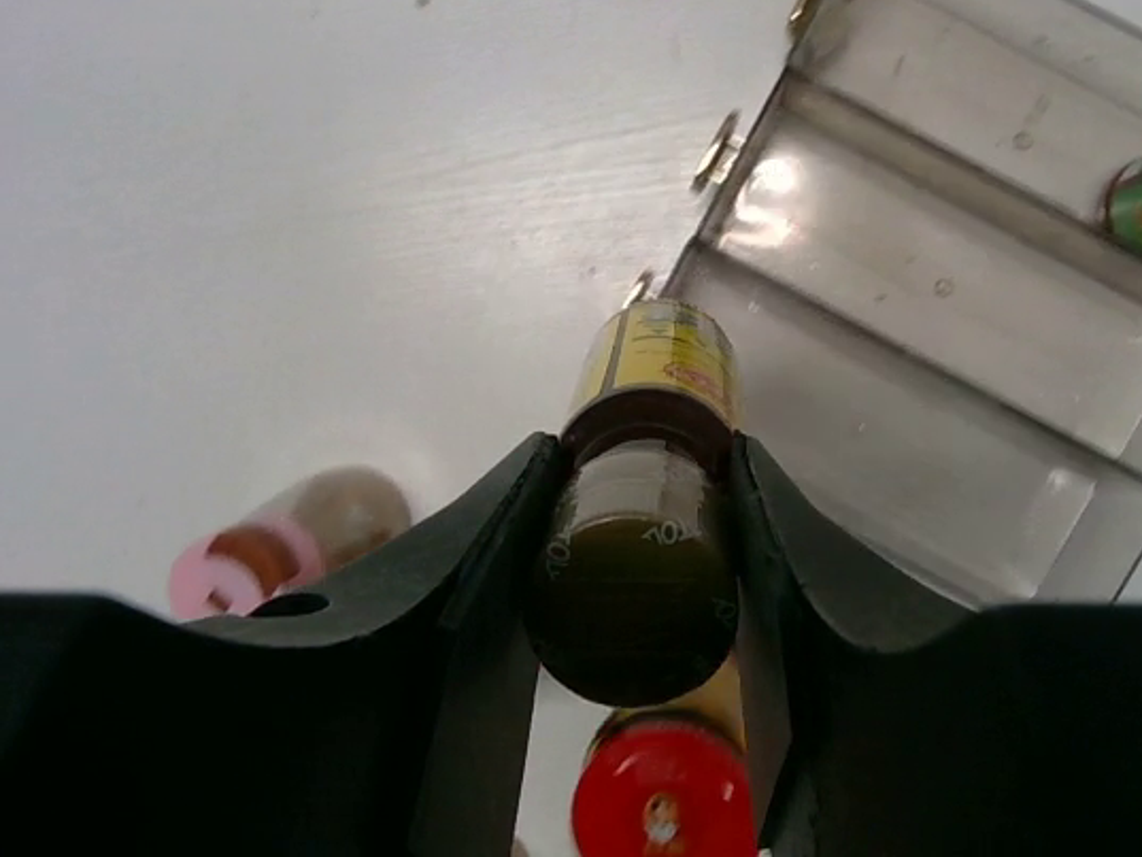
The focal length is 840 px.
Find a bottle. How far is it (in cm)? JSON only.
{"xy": [337, 515], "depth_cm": 37.1}
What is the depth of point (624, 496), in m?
0.115
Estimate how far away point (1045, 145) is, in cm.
39.2
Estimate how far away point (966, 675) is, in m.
0.040
